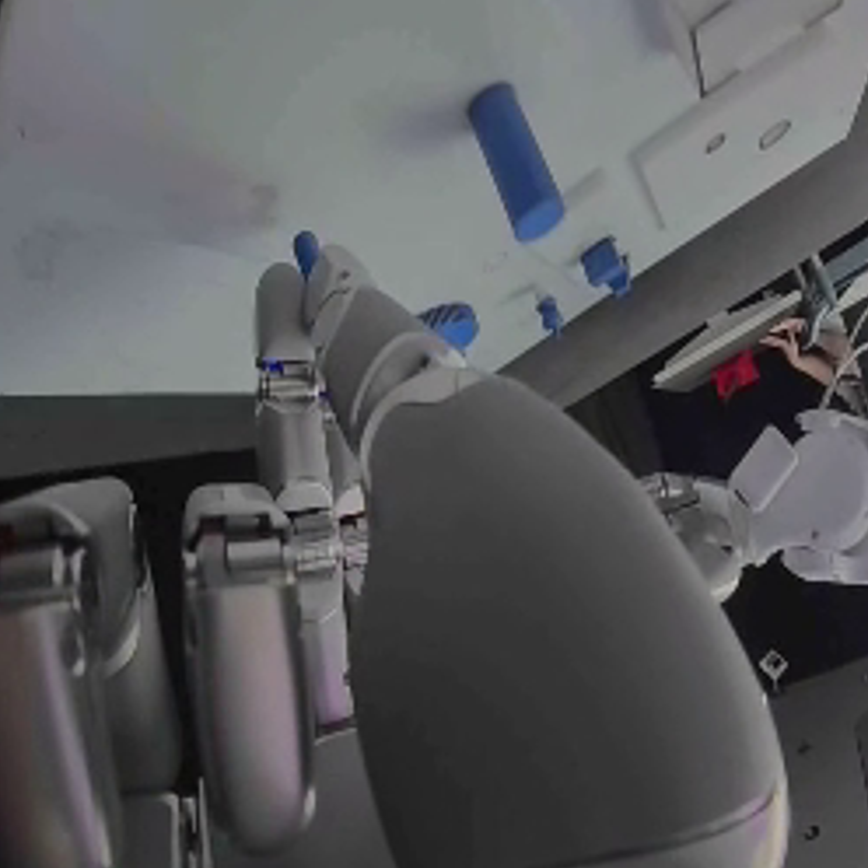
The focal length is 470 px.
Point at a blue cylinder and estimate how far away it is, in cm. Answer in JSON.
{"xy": [512, 152], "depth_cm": 12.4}
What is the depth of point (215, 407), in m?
0.27
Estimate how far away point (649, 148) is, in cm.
19.5
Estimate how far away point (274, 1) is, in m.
0.09
